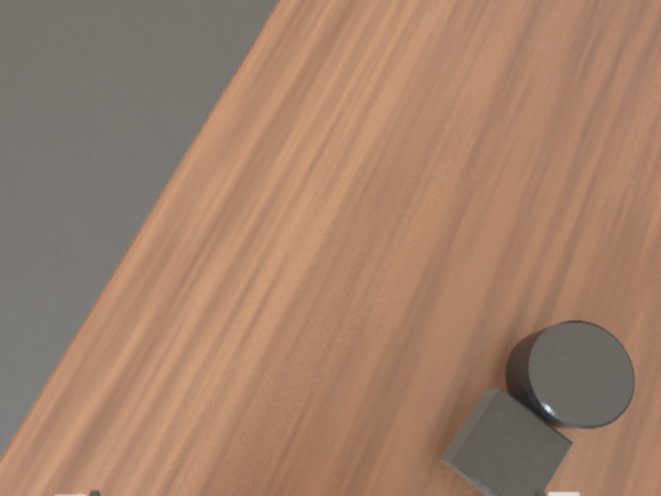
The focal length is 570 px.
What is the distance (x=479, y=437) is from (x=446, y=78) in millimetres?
142

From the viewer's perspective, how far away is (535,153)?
0.23 metres

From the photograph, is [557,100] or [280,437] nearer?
[280,437]

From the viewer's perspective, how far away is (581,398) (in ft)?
0.58

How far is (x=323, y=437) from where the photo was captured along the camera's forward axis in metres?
0.20

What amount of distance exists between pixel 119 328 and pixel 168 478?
54 millimetres

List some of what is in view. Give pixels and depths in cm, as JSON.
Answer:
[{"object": "block", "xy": [505, 447], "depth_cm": 17.7}, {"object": "cylinder", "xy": [571, 375], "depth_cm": 17.8}]

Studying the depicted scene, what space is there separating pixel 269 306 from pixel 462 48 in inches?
5.32

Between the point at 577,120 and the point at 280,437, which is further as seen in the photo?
the point at 577,120

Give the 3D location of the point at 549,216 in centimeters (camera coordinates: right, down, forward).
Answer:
(8.4, -1.2, 22.0)

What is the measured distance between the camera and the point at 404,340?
0.672ft

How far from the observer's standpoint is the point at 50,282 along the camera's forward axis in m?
0.83

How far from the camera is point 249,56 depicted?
0.24 m

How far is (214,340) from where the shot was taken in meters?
0.20

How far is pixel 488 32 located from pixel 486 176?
0.07 m

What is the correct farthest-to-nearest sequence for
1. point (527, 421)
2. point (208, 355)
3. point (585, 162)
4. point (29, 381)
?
1. point (29, 381)
2. point (585, 162)
3. point (208, 355)
4. point (527, 421)

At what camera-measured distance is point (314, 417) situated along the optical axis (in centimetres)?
19.6

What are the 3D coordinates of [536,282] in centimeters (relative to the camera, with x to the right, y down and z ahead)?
(7.6, 1.3, 21.2)
